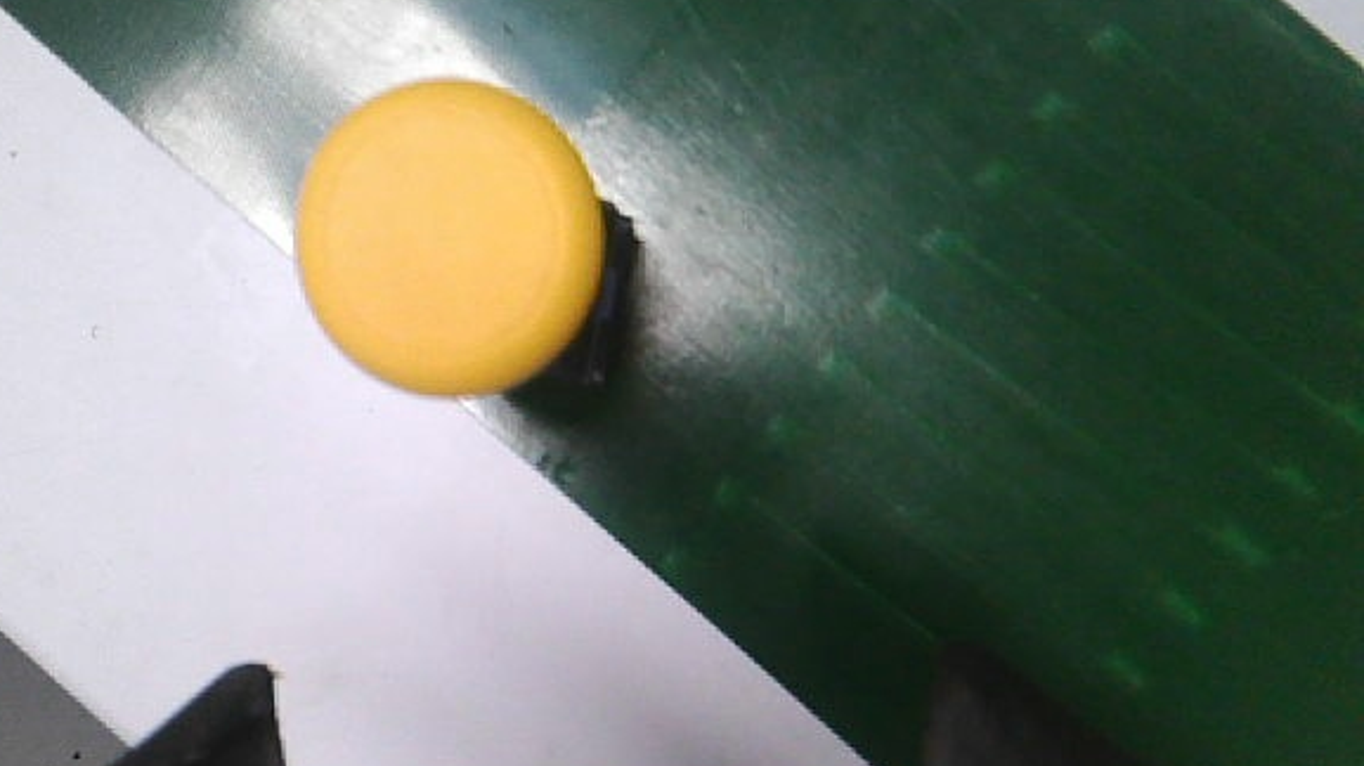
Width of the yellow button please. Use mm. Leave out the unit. 32
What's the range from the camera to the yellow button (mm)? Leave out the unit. 117
